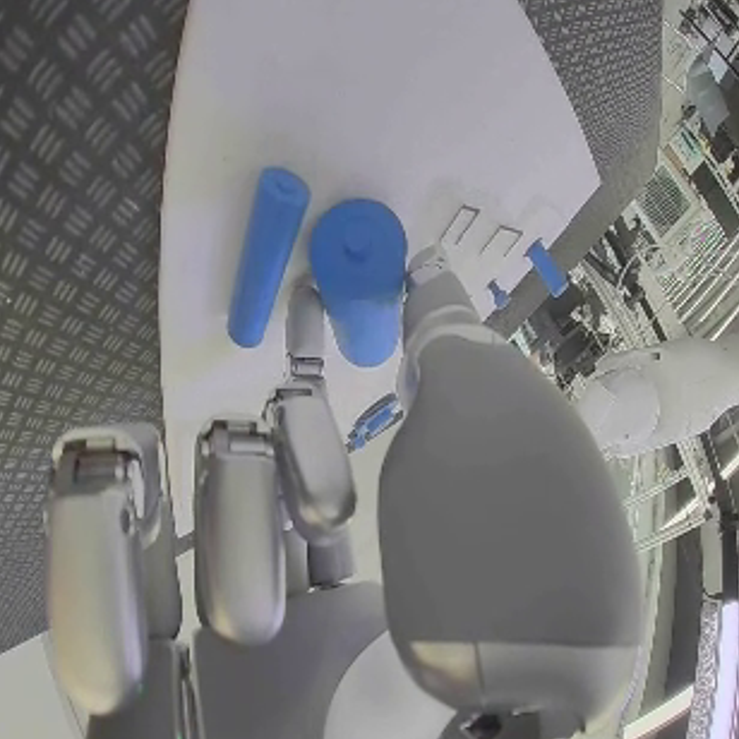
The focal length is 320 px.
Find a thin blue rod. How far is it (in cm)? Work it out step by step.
Pixel: (267, 253)
Edges: (244, 346), (288, 172)
Span in the image = √((288 − 244)² + (346 − 172)²) = 179 px
Actual span ≈ 5.0 cm
Depth = focal length × actual span ÷ span in the image = 320 × 5.0 ÷ 179 = 8.9 cm
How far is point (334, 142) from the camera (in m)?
0.087
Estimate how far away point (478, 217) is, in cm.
14.3
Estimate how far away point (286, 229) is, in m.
0.081
